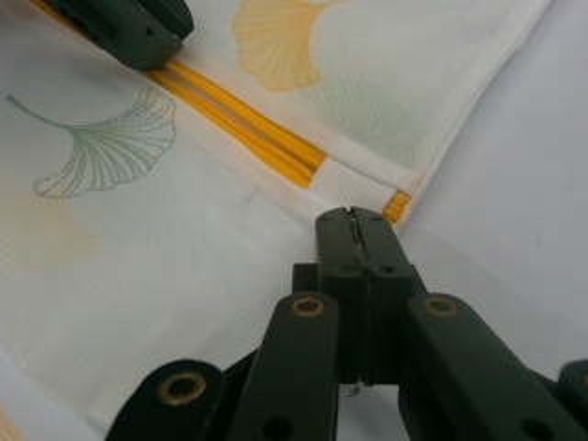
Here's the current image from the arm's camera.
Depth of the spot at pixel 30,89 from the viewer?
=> Somewhere near 16.6 cm.
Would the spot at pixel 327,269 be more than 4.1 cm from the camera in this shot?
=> Yes
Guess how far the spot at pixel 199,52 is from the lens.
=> Its depth is about 16.1 cm.
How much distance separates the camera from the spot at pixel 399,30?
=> That's 15.2 cm.
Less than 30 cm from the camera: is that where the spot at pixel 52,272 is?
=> Yes
